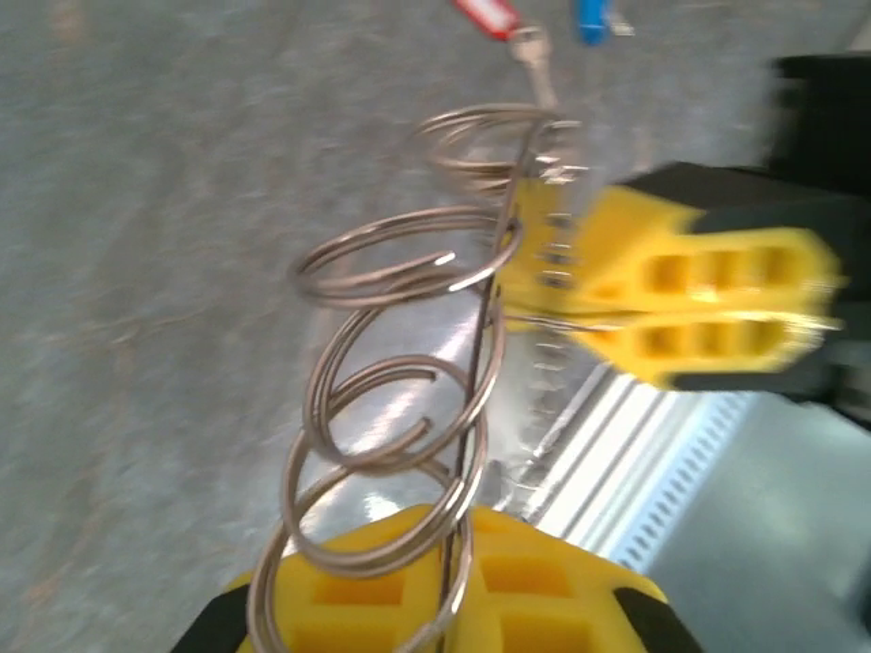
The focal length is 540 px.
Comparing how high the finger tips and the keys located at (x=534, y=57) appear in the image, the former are lower.
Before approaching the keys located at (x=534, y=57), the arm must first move 0.063 m to the right and 0.079 m up.
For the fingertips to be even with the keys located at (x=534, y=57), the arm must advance 0.326 m.
